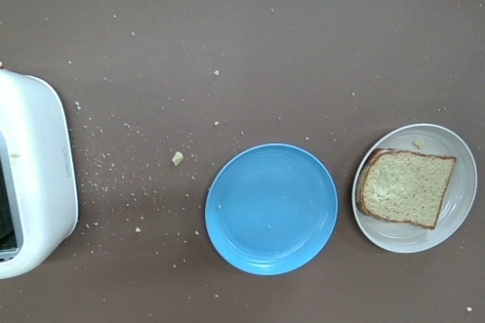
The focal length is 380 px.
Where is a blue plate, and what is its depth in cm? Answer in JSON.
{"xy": [270, 214], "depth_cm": 57.3}
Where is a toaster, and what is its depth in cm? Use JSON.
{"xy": [1, 117], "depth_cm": 36.6}
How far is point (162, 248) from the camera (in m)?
0.576
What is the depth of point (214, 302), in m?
0.602
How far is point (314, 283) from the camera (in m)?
0.609
